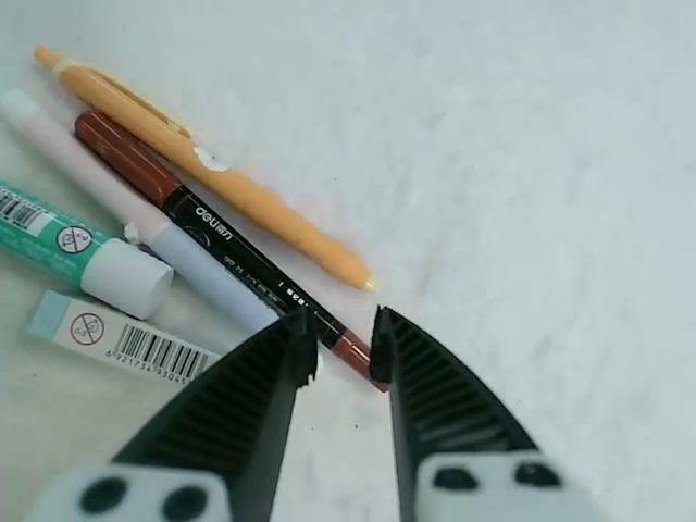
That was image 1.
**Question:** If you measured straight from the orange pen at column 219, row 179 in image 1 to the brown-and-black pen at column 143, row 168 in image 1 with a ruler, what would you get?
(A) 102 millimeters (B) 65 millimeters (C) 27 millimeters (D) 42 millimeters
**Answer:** C

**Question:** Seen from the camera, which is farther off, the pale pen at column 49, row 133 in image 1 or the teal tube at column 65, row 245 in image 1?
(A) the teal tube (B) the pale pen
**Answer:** B

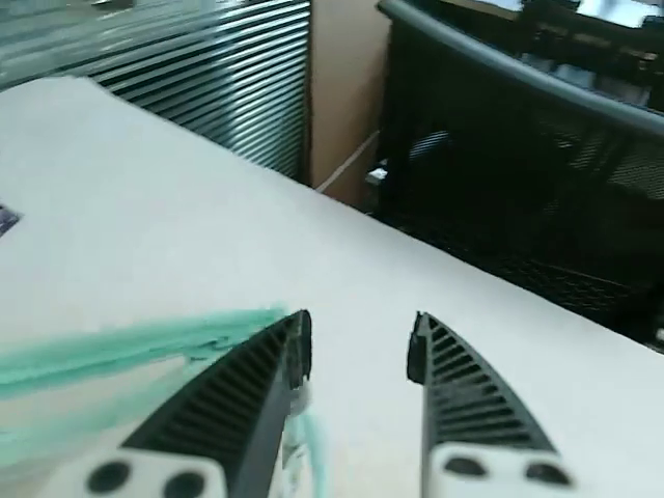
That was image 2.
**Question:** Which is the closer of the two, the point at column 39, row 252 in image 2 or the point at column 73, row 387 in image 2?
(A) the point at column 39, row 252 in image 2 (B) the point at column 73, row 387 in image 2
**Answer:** B

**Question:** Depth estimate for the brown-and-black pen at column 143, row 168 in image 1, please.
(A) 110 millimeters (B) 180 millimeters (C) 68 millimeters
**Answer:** B

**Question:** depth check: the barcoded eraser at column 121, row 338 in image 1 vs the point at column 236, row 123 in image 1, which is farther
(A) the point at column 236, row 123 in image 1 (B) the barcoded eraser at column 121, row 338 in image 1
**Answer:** A

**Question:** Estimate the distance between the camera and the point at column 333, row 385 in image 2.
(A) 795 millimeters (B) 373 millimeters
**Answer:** B

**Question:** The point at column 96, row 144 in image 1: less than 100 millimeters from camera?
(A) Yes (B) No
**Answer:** B

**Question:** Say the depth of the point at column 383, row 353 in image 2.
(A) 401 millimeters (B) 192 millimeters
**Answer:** A

